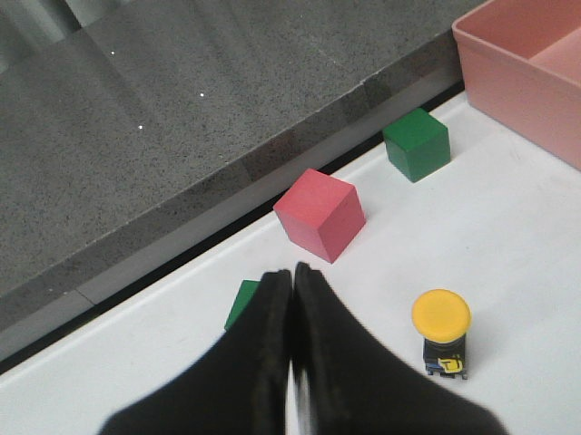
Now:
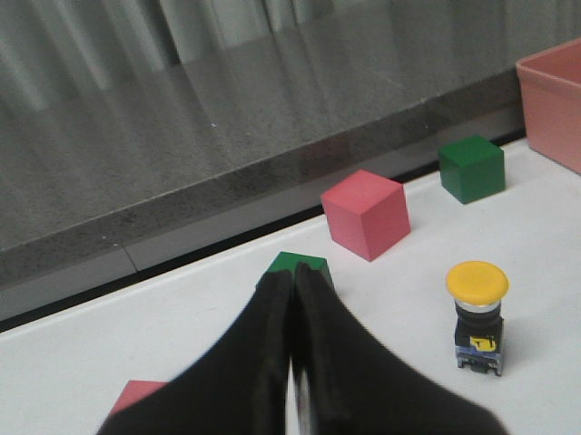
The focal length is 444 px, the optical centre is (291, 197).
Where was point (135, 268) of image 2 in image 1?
[92, 303]
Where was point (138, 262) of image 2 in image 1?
[93, 296]
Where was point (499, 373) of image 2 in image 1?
[465, 376]
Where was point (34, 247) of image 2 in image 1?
out of view
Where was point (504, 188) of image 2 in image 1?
[450, 159]
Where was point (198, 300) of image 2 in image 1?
[168, 331]
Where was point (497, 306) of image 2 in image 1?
[462, 336]
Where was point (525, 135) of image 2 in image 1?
[464, 90]
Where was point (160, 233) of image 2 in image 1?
[111, 269]
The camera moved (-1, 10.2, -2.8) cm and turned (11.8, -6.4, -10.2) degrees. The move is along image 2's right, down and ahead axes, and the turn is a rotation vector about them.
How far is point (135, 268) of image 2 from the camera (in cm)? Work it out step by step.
In image 1: (92, 303)
Lens distortion: small
Without the rotation = (92, 303) rotated by (-11.8, 6.4, 10.2) degrees = (115, 364)
Shift in y = 364 − 268 = 96 px
Pixels from centre = 364 − 197 = 167 px
Depth = (focal length × move down − pixels from centre × move ahead) ÷ shift = (444 × 10.2 − 167 × (-2.8)) ÷ 96 = (4528.8 − (-467.6)) ÷ 96 = 4996.4 ÷ 96 = 52.0 cm
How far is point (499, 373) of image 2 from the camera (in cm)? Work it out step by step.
In image 1: (465, 376)
Lens distortion: small
Without the rotation = (465, 376) rotated by (-11.8, 6.4, 10.2) degrees = (501, 547)
Shift in y = 547 − 373 = 174 px
Pixels from centre = 547 − 197 = 350 px
Depth = (focal length × move down − pixels from centre × move ahead) ÷ shift = (444 × 10.2 − 350 × (-2.8)) ÷ 174 = (4528.8 − (-980)) ÷ 174 = 5508.8 ÷ 174 = 31.7 cm
